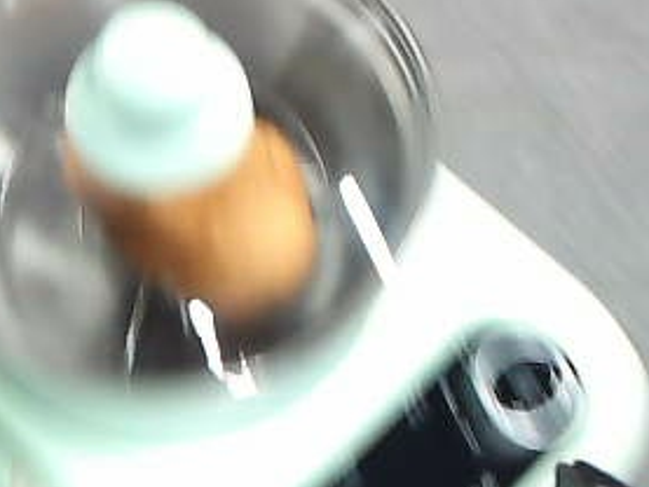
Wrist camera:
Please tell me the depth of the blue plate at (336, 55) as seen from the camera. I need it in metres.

I don't see the blue plate anywhere in the frame.

Would the point at (551, 443) be farther from the viewpoint than the knob at (153, 99)? Return a boolean.

True

Straight-line distance, the point at (223, 263) to the point at (207, 221)? I need it in metres.

About 0.013 m

